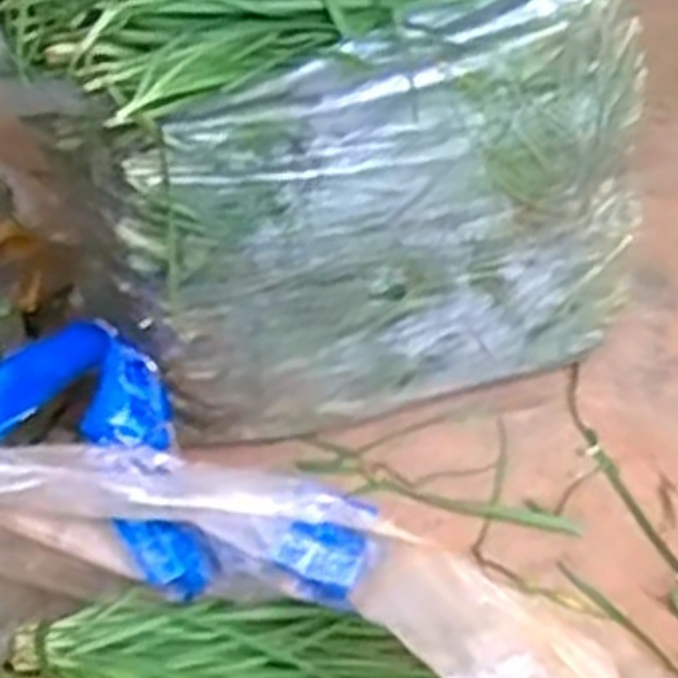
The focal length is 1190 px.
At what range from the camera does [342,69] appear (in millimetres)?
811

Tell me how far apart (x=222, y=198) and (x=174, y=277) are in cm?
8.2

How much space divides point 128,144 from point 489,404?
481 mm

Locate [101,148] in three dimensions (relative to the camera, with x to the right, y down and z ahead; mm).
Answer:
(-167, -135, 838)

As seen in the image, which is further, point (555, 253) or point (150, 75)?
point (555, 253)

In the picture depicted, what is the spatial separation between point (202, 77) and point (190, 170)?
0.082m

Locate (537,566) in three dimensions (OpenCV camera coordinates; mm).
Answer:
(170, 193, 1030)

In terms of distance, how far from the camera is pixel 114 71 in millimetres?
786

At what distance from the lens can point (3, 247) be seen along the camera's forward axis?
1.124m

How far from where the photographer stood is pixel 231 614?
93.0 centimetres

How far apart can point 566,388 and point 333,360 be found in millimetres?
279

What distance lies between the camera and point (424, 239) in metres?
0.936

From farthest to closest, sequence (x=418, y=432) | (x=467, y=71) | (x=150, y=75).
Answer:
1. (x=418, y=432)
2. (x=467, y=71)
3. (x=150, y=75)

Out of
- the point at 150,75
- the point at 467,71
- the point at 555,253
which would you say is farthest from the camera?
the point at 555,253

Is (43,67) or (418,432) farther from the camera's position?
(418,432)

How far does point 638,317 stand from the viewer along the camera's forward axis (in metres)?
1.247

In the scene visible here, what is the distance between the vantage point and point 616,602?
99.7 cm

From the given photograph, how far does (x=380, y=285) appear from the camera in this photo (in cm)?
96.0

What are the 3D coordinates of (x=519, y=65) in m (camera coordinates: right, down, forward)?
(0.133, -0.201, 0.858)

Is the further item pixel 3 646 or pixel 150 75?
pixel 3 646

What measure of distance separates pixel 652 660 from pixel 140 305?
19.31 inches

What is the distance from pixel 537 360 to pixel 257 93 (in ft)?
1.447

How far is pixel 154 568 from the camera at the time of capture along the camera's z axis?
2.969ft
